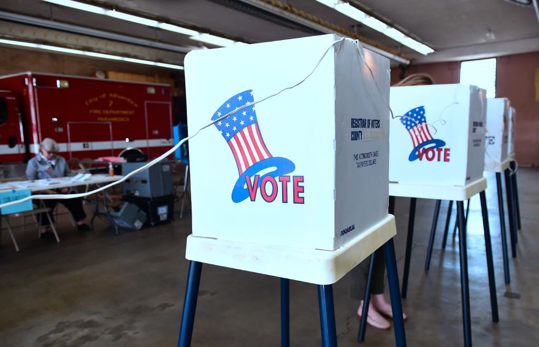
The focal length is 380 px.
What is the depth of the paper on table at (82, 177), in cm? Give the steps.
Endpoints: (72, 178), (90, 176)
True size ≈ 23.6 cm
Size in the image = √((90 - 72)² + (178 - 176)²) = 18 px
Depth = focal length · true size / size in the image = 380 · 23.6 / 18 = 498.2 cm
